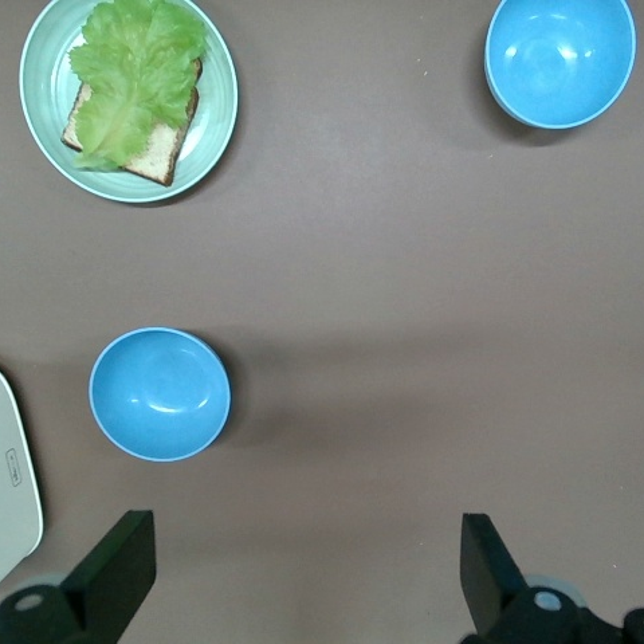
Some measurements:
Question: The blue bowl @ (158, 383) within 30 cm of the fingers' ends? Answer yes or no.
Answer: no

